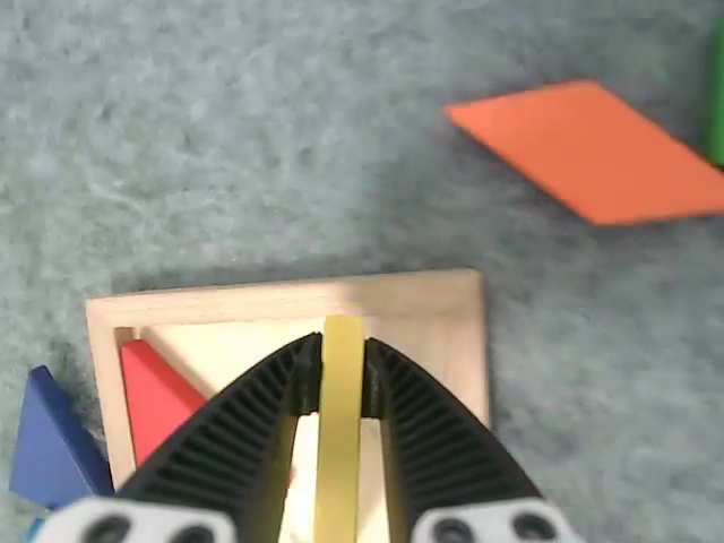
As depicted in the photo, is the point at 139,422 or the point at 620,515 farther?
the point at 139,422

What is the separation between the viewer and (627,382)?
0.453 ft

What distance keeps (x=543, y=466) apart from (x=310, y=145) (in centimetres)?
11.5

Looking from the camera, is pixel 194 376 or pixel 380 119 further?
pixel 194 376

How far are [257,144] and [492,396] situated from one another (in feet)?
0.335

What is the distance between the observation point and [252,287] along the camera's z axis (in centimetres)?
15.6

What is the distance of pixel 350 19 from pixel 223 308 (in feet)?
0.301

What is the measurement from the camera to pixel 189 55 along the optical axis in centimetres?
15.5

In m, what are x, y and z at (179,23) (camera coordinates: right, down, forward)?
(-0.058, -0.075, 0.154)

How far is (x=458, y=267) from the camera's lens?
0.475 feet

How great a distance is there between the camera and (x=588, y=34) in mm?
129

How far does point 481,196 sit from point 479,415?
0.061m

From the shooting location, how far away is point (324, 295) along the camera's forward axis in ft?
0.493

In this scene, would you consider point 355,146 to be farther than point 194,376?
No

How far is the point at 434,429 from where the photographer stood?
0.096 m

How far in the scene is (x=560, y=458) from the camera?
5.73 inches

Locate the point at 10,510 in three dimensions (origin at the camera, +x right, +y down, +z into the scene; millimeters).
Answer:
(-144, 95, 201)

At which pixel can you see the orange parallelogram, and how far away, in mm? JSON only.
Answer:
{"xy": [594, 148], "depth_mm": 124}
